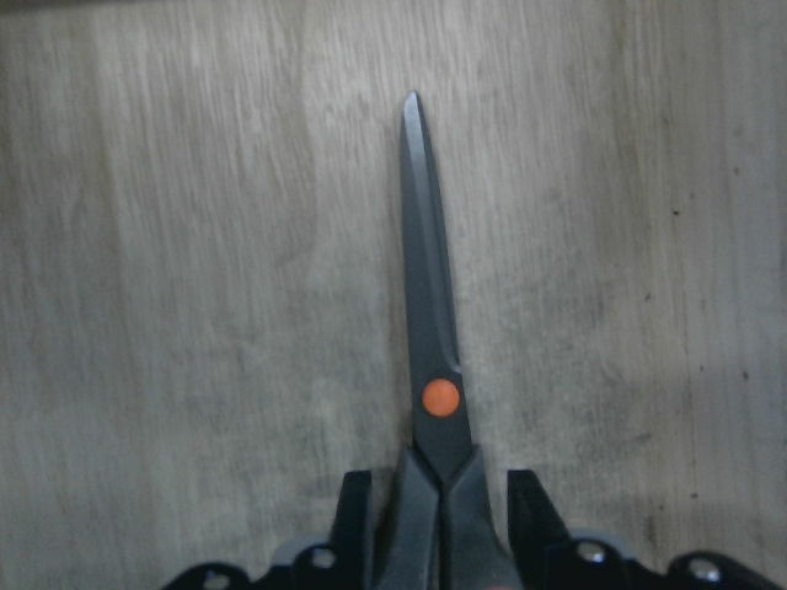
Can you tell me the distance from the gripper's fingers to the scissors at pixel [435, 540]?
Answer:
1.6 centimetres
